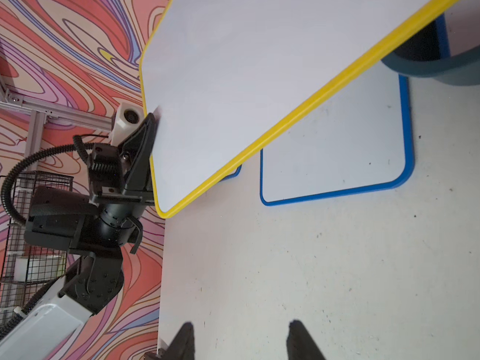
the whiteboard located at (254, 43) ahead of fingertips along the gripper's pointing direction = 128 mm
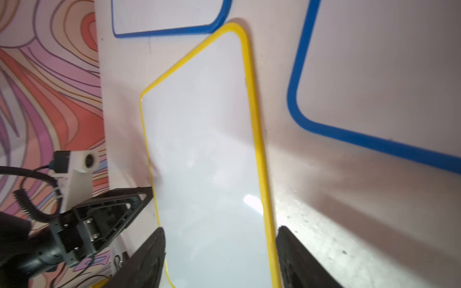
the whiteboard located at (199, 107) ahead of fingertips along the gripper's pointing direction = 106 mm
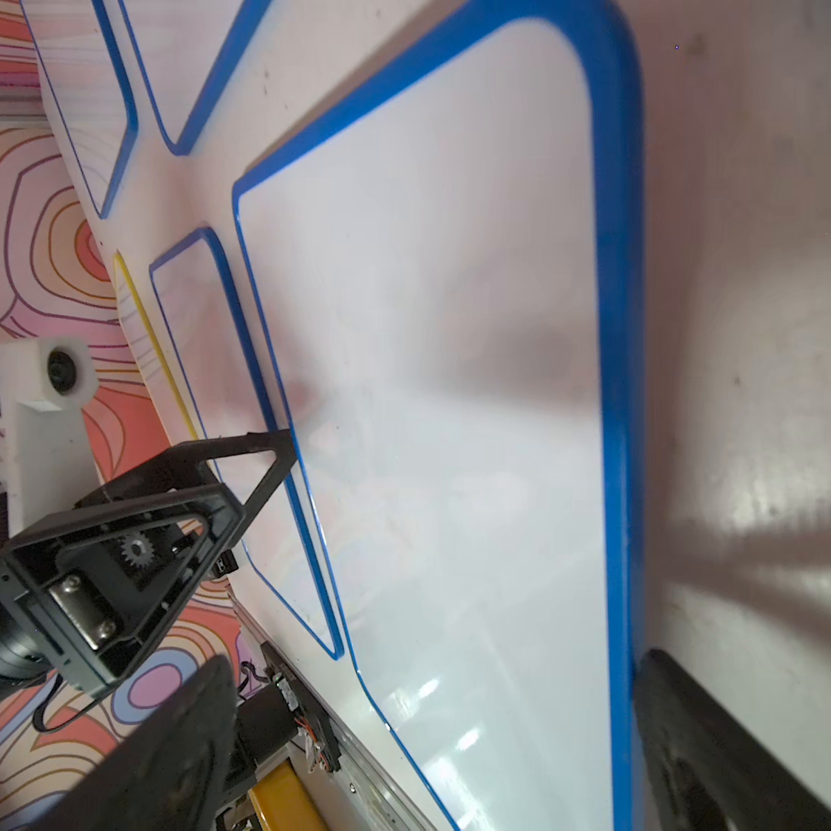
the whiteboard located at (440, 226) ahead of fingertips along the gripper's pointing direction = 74 mm
